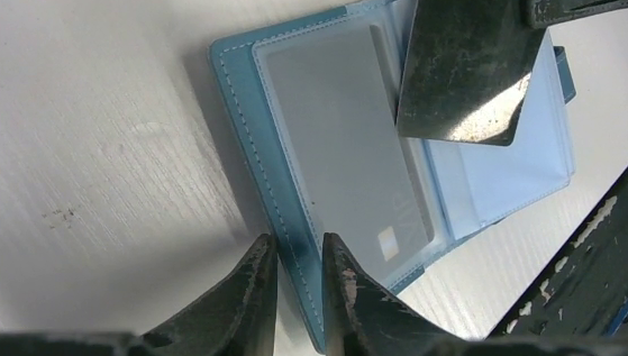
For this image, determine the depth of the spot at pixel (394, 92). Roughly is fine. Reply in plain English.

Looks like 17 centimeters.

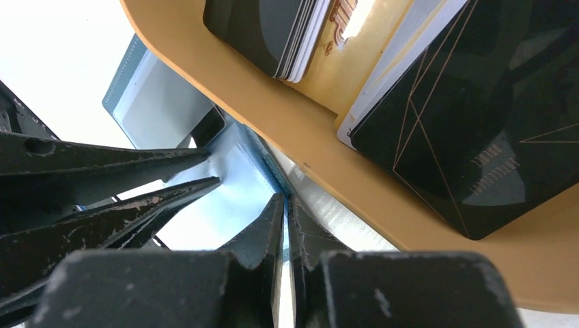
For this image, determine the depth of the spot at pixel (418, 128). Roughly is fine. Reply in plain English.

Looks like 9 centimeters.

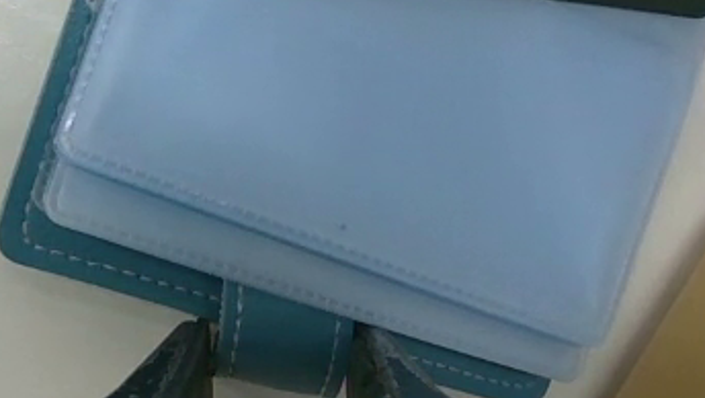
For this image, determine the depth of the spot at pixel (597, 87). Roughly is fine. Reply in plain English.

Looks like 15 centimeters.

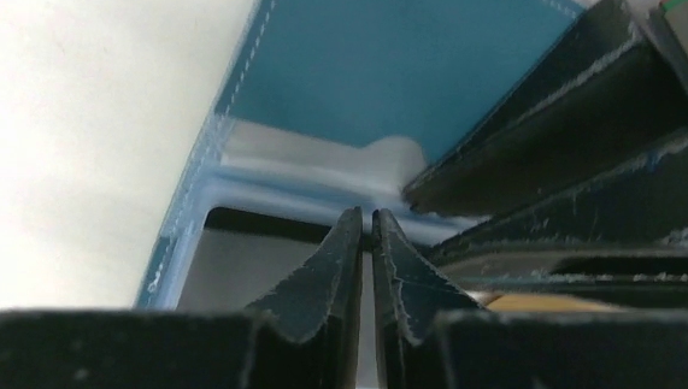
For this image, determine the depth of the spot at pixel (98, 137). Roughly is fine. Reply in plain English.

Looks like 12 centimeters.

